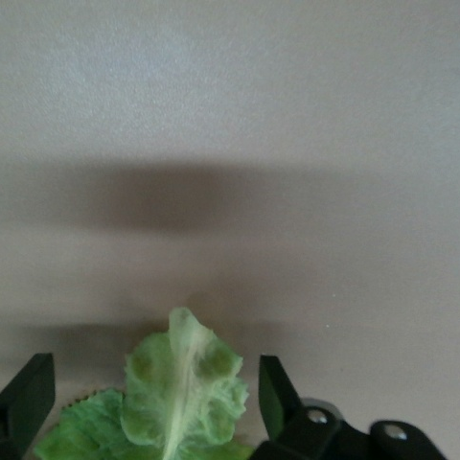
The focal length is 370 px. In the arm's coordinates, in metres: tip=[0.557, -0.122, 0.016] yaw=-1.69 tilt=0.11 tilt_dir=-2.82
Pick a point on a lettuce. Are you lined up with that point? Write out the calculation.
Lettuce: pixel (178, 411)
Spot straight below the gripper: (160, 359)
Gap right in the image ≈ 0.008 m
Gap up in the image ≈ -0.022 m
Image right, in the arm's axes = (cos(yaw), sin(yaw)) = (cos(-1.69), sin(-1.69)) = (-0.119, -0.993)
Image up, in the arm's axes = (-sin(yaw), cos(yaw)) = (0.993, -0.119)
Move = gap right × image right + gap up × image up = 0.008 × (-0.119, -0.993) + (-0.022) × (0.993, -0.119) = (-0.023, -0.005) m
New position = tip + move = (0.557, -0.122) + (-0.023, -0.005) = (0.534, -0.127) m
Distance to move = √((-0.023)² + (-0.005)²) = 0.024 m
Lined up (within 0.02 m)? 0.024 ≥ 0.02, so no
